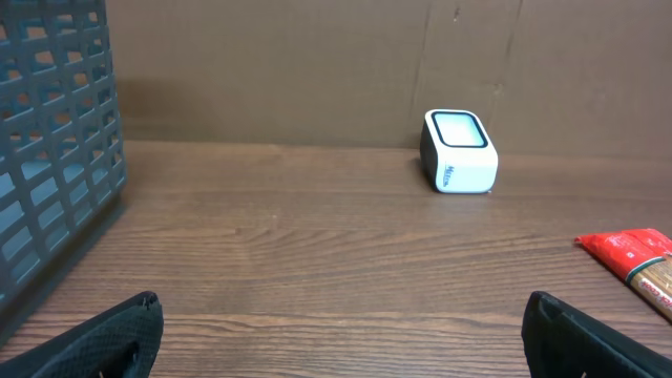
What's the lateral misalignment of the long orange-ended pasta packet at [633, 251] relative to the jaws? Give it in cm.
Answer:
31.0 cm to the right or so.
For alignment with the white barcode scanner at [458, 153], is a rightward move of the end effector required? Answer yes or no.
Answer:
Yes.
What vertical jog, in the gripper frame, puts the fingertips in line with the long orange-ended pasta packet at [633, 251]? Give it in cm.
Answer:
Go 14.1 cm down.
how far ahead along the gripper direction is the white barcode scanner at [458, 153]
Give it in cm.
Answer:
Something like 37.9 cm.
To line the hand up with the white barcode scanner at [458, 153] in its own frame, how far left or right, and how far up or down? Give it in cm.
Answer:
Go 16.8 cm to the right and 9.2 cm down.
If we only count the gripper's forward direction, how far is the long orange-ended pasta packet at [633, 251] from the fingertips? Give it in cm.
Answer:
21.9 cm.
